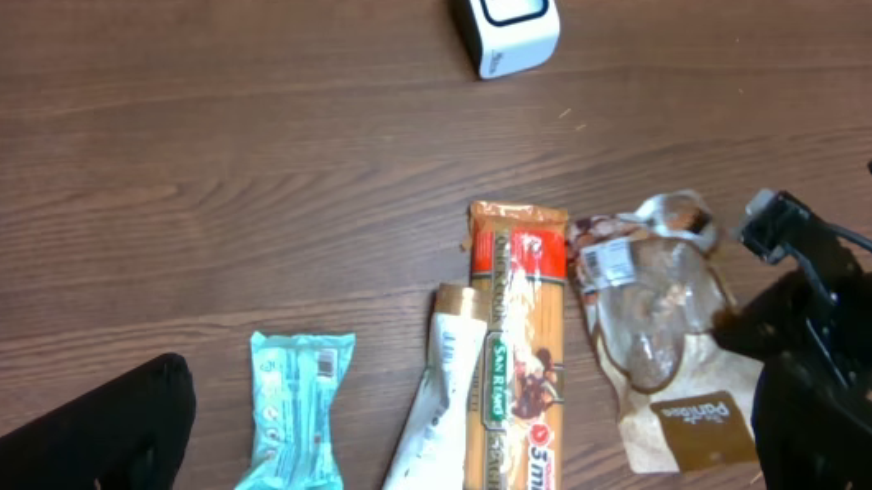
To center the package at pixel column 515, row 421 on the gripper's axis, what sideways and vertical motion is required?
Shift it 4.3 cm right and 29.5 cm down.
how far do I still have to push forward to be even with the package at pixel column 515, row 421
That'd be 24.8 cm.
